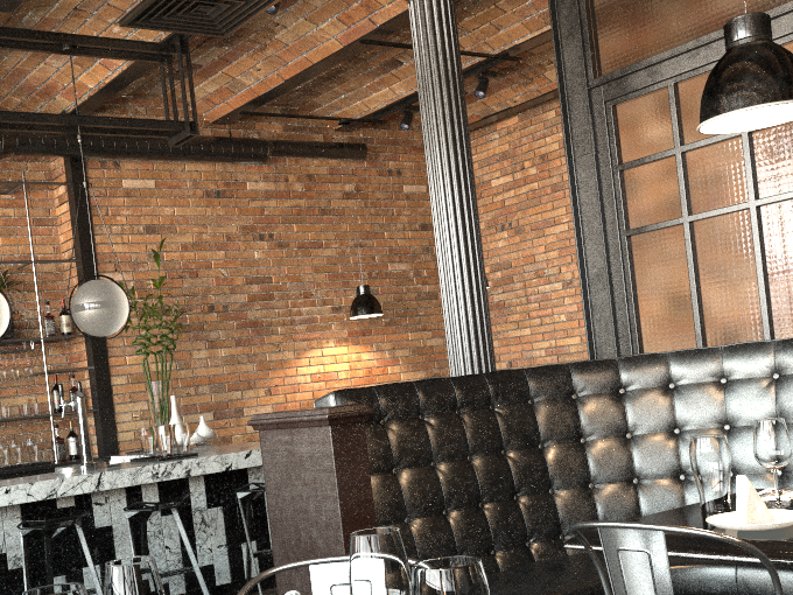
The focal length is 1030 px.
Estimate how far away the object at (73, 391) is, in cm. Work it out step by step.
Edges: (73, 375), (73, 410)
Actual size ≈ 26.5 cm
Apparent size = 410 − 375 = 35 px
Distance = focal length × actual size ÷ apparent size = 1030 × 26.5 ÷ 35 = 779.9 cm
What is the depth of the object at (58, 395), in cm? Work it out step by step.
Edges: (55, 375), (60, 416)
Actual size ≈ 30.7 cm
Apparent size = √((60 − 55)² + (416 − 375)²) = 41 px
Distance = focal length × actual size ÷ apparent size = 1030 × 30.7 ÷ 41 = 771.2 cm
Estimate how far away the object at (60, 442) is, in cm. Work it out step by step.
Edges: (56, 425), (60, 463)
Actual size ≈ 29.0 cm
Apparent size = √((60 − 56)² + (463 − 425)²) = 38 px
Distance = focal length × actual size ÷ apparent size = 1030 × 29.0 ÷ 38 = 786.1 cm
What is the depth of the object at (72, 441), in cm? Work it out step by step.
Edges: (71, 426), (74, 461)
Actual size ≈ 27.0 cm
Apparent size = √((74 − 71)² + (461 − 426)²) = 35 px
Distance = focal length × actual size ÷ apparent size = 1030 × 27.0 ÷ 35 = 794.6 cm
